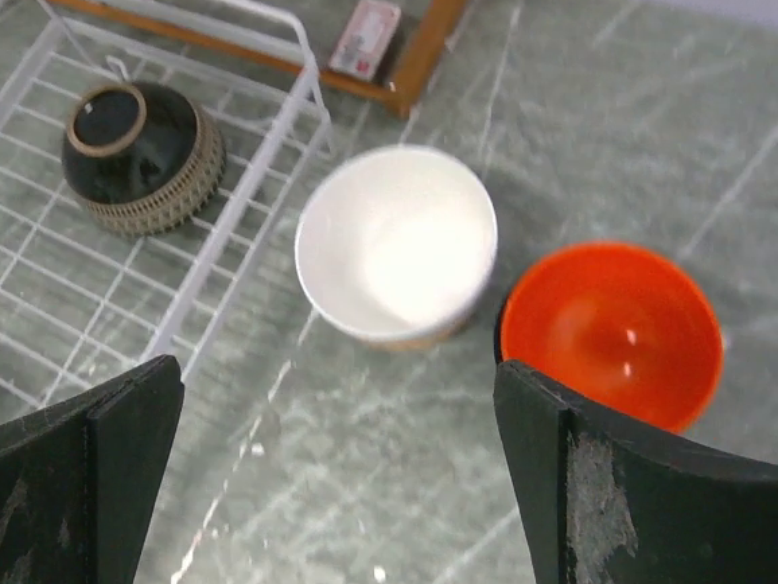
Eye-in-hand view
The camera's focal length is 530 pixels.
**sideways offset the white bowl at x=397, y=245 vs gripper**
Close to 2.9 centimetres right.

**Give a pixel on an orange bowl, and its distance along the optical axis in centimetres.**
x=610, y=333, 31.2 centimetres

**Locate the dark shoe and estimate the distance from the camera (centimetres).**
I can't tell, because I don't see any dark shoe.

